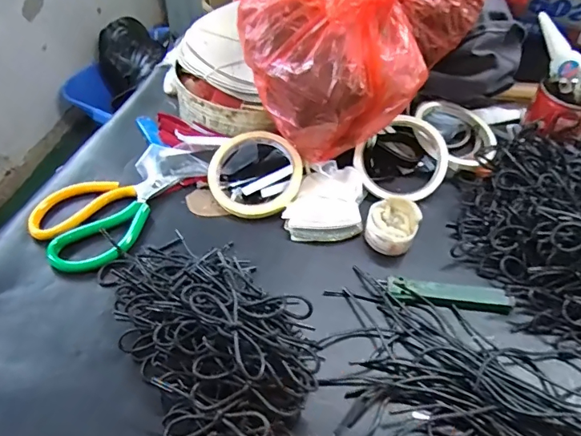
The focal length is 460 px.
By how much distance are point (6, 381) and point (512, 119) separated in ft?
1.89

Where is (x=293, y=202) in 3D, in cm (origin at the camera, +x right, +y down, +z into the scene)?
(0.3, -1.5, 45.6)

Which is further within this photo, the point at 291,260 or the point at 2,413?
the point at 291,260

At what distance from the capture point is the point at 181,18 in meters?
0.66

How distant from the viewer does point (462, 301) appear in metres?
0.39

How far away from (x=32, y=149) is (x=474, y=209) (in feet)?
4.82

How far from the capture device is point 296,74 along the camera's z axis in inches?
16.44

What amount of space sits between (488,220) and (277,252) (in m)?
0.20

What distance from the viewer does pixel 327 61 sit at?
414 millimetres

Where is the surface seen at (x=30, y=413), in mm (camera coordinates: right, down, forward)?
(-183, 137, 316)

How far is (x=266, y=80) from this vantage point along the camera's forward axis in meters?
0.45

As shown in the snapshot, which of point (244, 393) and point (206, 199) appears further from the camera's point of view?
point (206, 199)

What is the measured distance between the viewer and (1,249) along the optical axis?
417 millimetres

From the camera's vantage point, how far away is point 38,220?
43.6 cm

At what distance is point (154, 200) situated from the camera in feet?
1.50

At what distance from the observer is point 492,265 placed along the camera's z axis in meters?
0.42

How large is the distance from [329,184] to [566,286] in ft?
0.72

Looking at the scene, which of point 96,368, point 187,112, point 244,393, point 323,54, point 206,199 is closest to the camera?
point 244,393

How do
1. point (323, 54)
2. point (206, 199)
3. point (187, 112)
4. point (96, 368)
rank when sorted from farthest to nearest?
point (187, 112)
point (206, 199)
point (323, 54)
point (96, 368)

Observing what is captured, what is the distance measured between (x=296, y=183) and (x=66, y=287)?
0.23 m

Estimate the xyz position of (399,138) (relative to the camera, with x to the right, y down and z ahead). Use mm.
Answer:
(118, -87, 512)

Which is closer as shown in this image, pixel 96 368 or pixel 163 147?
pixel 96 368

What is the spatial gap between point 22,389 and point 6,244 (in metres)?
0.15
